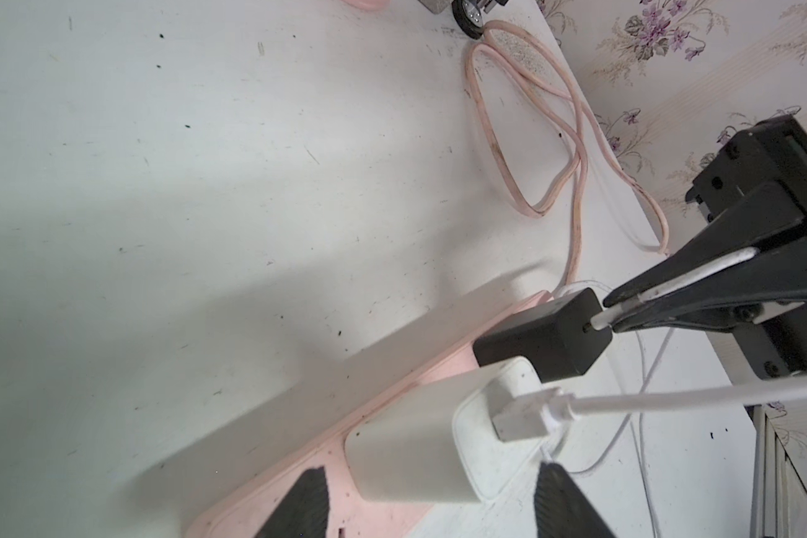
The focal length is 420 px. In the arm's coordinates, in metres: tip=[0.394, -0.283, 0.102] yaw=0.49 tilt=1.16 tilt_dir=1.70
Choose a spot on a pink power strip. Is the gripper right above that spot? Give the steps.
Pink power strip: pixel (366, 527)
Where the gripper would land: (279, 503)
Offset right in the picture ≈ 0.022 m
Offset up in the picture ≈ -0.007 m
Picture right, in the arm's axes = (cos(yaw), sin(yaw)) = (cos(0.49), sin(0.49)) = (0.882, 0.471)
Picture up, in the arm's axes = (-sin(yaw), cos(yaw)) = (-0.471, 0.882)
Move = offset right × picture right + offset up × picture up = 0.022 × (0.882, 0.471) + (-0.007) × (-0.471, 0.882) = (0.023, 0.004) m
Target = tip + move = (0.394, -0.283) + (0.023, 0.004) = (0.417, -0.279) m
Length of the move = √(0.023² + 0.004²) = 0.023 m
Lined up (within 0.02 m)? 0.023 ≥ 0.02, so no
